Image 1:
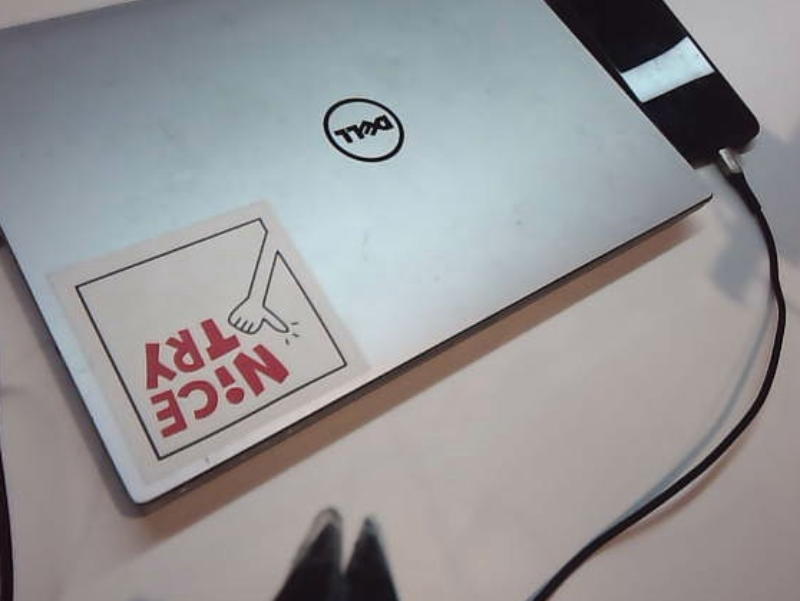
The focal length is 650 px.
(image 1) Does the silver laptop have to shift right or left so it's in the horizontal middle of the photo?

right

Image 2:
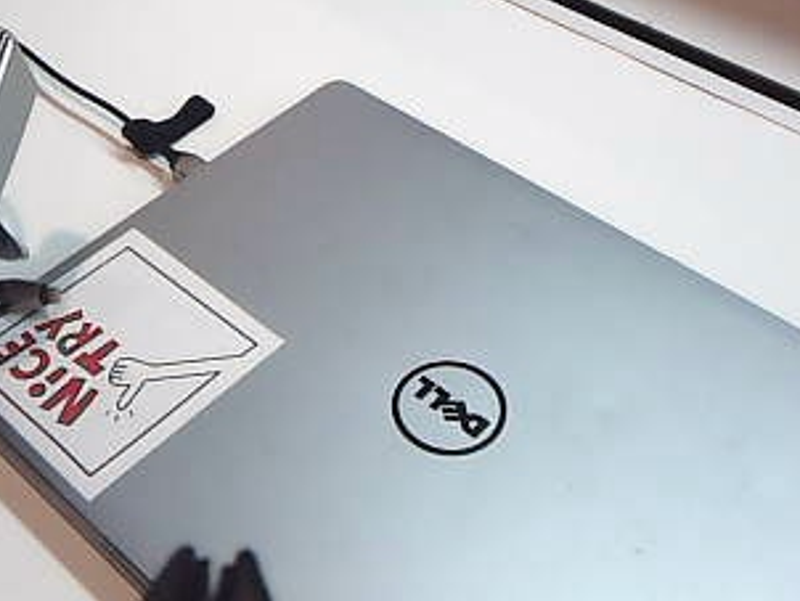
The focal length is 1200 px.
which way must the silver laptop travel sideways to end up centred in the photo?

left

